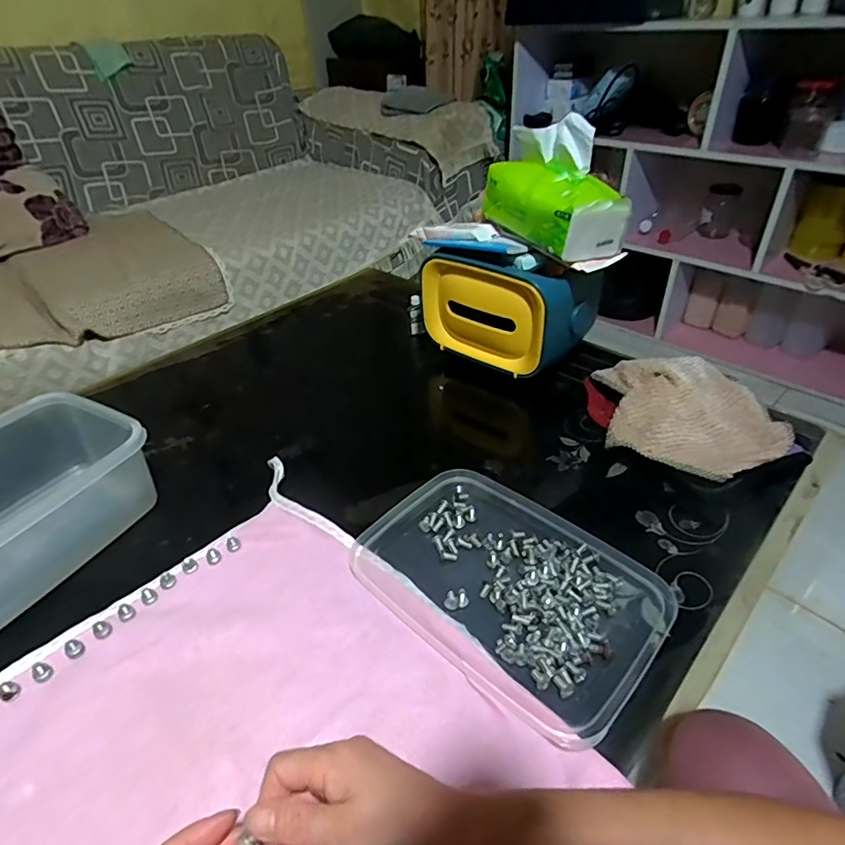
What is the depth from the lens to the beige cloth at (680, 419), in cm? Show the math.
Edges: (590, 377), (794, 442)
Physical size across the line of sight ≈ 23.5 cm
Size in pixels = √((794 - 590)² + (442 - 377)²) = 214 px
Focal length ≈ 530 px
Depth = focal length · physical size / size in pixels = 530 · 23.5 / 214 = 58.2 cm
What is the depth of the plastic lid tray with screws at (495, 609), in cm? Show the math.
Edges: (381, 516), (638, 686)
Physical size across the line of sight ≈ 26.0 cm
Size in pixels = √((638 - 381)² + (686 - 516)²) = 308 px
Depth = focal length · physical size / size in pixels = 530 · 26.0 / 308 = 44.7 cm
